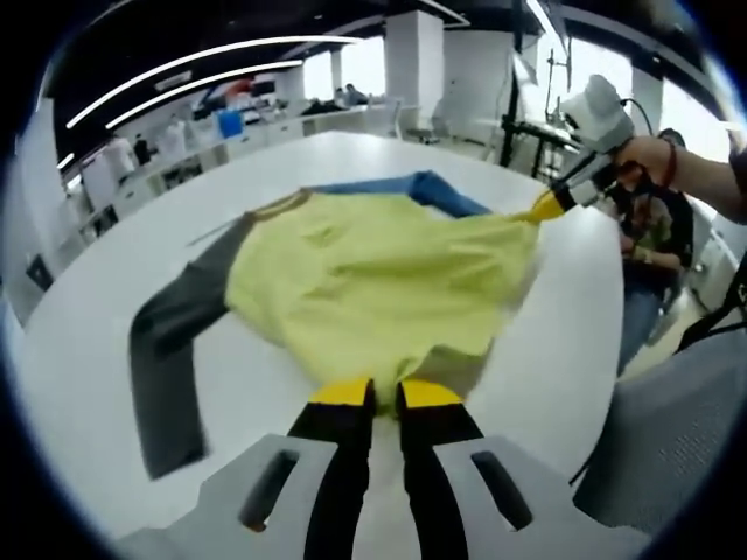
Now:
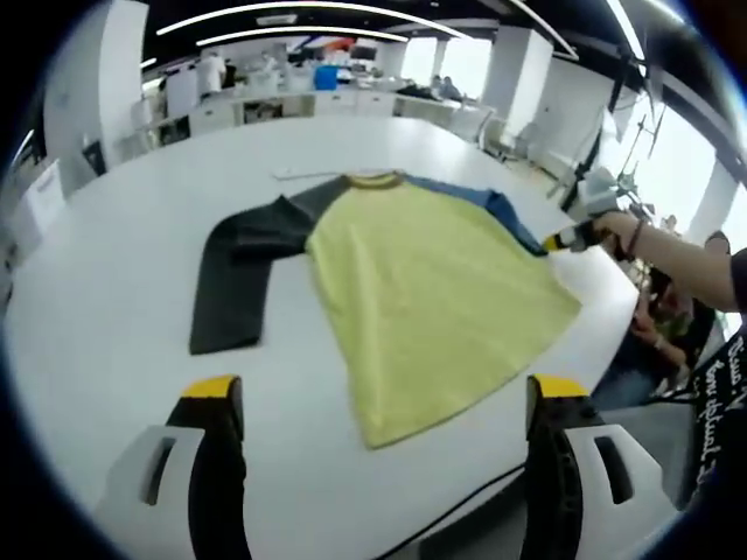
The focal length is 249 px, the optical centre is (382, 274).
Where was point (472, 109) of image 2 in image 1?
[379, 106]
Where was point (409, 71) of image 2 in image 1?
[311, 92]
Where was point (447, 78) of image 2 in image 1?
[349, 86]
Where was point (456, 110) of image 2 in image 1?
[365, 112]
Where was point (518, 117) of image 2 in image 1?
[428, 98]
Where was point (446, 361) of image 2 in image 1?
hidden
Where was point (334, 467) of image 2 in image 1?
out of view
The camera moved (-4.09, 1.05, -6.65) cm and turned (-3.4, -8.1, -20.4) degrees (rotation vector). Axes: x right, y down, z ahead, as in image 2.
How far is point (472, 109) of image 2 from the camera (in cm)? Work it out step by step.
In image 1: (379, 106)
Lens distortion: too large to triangulate
Depth by eye ≈ 200.6 cm
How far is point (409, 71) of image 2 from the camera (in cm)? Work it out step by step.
In image 1: (311, 92)
Lens distortion: too large to triangulate
Depth by eye ≈ 458.8 cm
